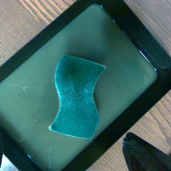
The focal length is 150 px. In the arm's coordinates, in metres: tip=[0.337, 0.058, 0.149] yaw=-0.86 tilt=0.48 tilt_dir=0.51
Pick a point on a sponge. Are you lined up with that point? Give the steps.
Sponge: pixel (76, 97)
Where the gripper would land: (52, 108)
Gap right in the picture ~ 0.033 m
Gap up in the picture ~ 0.020 m
Picture right, in the arm's axes = (cos(yaw), sin(yaw)) = (cos(-0.86), sin(-0.86)) = (0.652, -0.758)
Picture up, in the arm's axes = (-sin(yaw), cos(yaw)) = (0.758, 0.652)
Move = gap right * picture right + gap up * picture up = 0.033 * (0.652, -0.758) + 0.020 * (0.758, 0.652) = (0.037, -0.012) m
Target = tip + move = (0.337, 0.058) + (0.037, -0.012) = (0.374, 0.046) m
Distance to move = sqrt(0.037**2 + (-0.012)**2) = 0.039 m
Lined up (within 0.02 m)? 0.039 >= 0.02, so no
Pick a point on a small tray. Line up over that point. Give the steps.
Small tray: pixel (143, 40)
Where the gripper would land: (52, 108)
Gap right in the picture ~ 0.141 m
Gap up in the picture ~ 0.111 m
Picture right, in the arm's axes = (cos(yaw), sin(yaw)) = (cos(-0.86), sin(-0.86)) = (0.652, -0.758)
Picture up, in the arm's axes = (-sin(yaw), cos(yaw)) = (0.758, 0.652)
Move = gap right * picture right + gap up * picture up = 0.141 * (0.652, -0.758) + 0.111 * (0.758, 0.652) = (0.176, -0.035) m
Target = tip + move = (0.337, 0.058) + (0.176, -0.035) = (0.513, 0.023) m
Distance to move = sqrt(0.176**2 + (-0.035)**2) = 0.179 m
Lined up before the move (within 0.02 m)? 0.179 >= 0.02, so no
